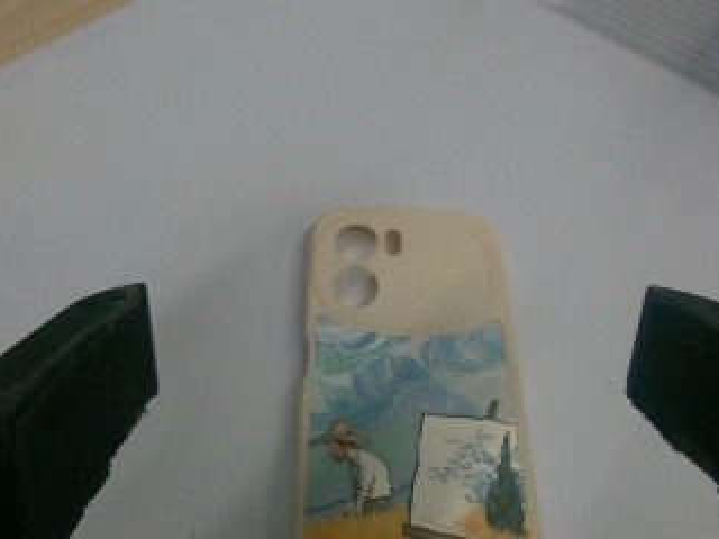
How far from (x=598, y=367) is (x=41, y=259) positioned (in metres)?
0.243

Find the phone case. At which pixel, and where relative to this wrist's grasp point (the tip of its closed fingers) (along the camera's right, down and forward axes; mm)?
(407,382), offset (11, 36, 73)

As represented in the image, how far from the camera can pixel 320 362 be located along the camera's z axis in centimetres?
18.8

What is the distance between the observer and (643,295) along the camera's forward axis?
0.730 ft

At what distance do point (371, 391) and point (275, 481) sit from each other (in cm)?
4.7

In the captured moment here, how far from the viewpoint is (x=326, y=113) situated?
10.29 inches

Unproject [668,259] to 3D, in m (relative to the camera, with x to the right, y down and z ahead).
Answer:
(0.146, -0.005, 0.232)

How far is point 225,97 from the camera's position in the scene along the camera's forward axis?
0.262 meters

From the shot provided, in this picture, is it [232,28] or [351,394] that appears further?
[232,28]

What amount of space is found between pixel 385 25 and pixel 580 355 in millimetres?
222

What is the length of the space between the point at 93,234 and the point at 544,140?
0.230m

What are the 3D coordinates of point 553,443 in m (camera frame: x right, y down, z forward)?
(0.075, 0.067, 0.188)

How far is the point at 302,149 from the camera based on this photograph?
248mm

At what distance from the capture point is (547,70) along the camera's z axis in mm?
290

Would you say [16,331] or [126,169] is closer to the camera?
[16,331]

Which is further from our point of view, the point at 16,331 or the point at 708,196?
the point at 708,196

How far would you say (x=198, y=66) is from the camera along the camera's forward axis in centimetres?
27.2

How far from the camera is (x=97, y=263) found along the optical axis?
0.688 ft
